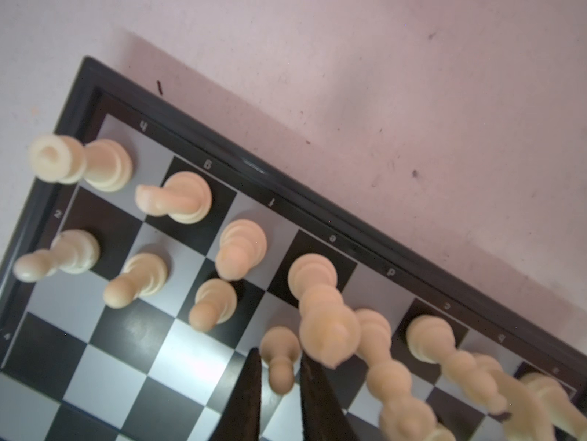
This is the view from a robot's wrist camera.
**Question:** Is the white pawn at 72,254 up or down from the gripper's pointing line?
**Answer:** up

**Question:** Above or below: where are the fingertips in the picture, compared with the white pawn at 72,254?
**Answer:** below

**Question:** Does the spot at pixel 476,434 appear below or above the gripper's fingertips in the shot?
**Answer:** below

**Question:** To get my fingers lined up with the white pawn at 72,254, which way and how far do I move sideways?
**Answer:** left 74 mm

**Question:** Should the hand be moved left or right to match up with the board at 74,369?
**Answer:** left

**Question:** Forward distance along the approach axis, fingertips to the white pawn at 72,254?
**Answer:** approximately 14 mm

